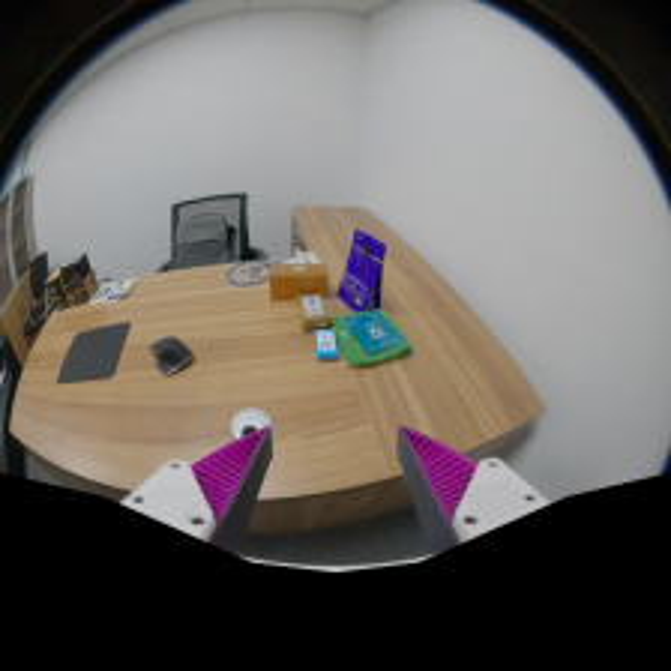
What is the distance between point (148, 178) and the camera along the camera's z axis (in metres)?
1.26

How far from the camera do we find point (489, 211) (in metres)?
0.66

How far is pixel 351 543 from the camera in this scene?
0.87 meters

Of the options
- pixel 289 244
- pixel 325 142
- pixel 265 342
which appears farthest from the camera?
pixel 289 244

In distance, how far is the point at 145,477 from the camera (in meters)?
0.29

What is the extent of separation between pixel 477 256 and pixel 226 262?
3.515ft

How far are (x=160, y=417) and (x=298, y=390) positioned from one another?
0.28 meters

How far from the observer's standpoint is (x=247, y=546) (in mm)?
793

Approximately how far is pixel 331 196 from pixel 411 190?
0.91 metres

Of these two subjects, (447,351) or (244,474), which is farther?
(447,351)

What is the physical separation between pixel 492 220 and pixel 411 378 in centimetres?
57.4

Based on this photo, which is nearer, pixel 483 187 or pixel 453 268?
pixel 483 187

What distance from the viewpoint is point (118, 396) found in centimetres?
39.3

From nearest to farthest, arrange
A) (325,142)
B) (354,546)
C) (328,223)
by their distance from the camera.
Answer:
(354,546), (328,223), (325,142)

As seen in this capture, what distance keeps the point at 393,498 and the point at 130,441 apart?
632mm

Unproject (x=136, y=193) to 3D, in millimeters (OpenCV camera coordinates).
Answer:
(-1510, -1066, 1290)

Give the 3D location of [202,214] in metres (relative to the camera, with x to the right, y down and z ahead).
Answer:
(-0.660, -0.592, 1.072)

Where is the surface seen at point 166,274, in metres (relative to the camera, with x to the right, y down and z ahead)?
(-0.603, -0.214, 0.771)

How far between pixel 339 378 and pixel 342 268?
0.48 m

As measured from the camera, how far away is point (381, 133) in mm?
1175

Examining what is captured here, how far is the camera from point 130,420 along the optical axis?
36.3 cm

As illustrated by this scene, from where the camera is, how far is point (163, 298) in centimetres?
66.0

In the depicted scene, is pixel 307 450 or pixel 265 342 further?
pixel 265 342
